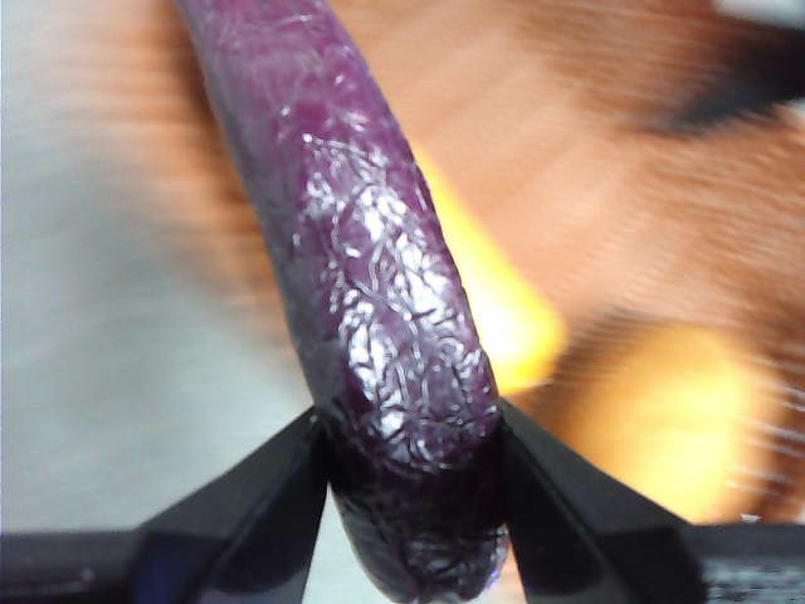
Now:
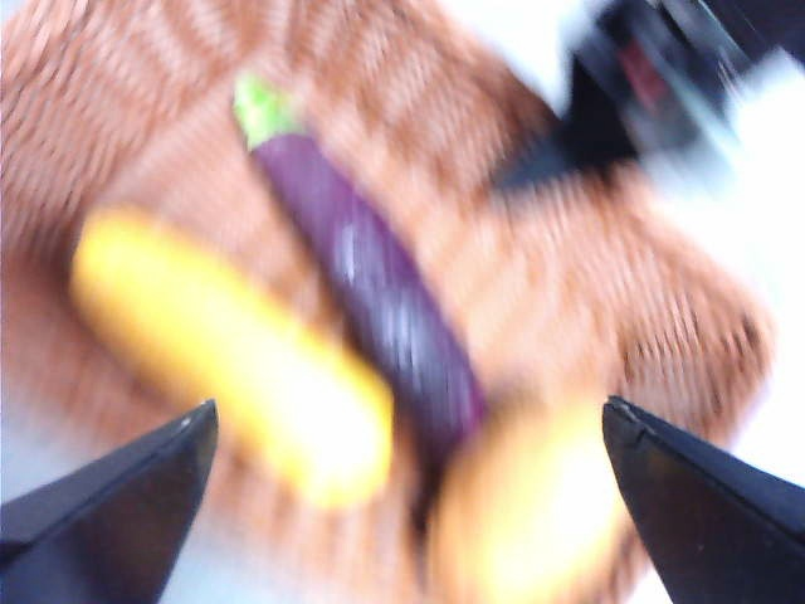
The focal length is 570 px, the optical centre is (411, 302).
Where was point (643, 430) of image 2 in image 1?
on the gripper
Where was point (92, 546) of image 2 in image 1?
on the gripper
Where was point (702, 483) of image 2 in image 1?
on the gripper
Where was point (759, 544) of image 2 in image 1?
on the gripper
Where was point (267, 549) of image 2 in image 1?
on the gripper
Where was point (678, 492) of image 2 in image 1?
on the gripper
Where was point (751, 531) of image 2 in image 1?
on the gripper
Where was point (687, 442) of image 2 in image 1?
on the gripper
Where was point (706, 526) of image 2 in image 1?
on the gripper
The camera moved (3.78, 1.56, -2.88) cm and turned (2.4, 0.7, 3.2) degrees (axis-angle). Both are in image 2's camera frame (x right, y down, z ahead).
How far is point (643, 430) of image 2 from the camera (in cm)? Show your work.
Same point in image 1: it moves with the camera, so can't triangulate
Estimated depth ≈ 11.5 cm
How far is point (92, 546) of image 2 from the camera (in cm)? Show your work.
Same point in image 1: it moves with the camera, so can't triangulate
Estimated depth ≈ 5.5 cm
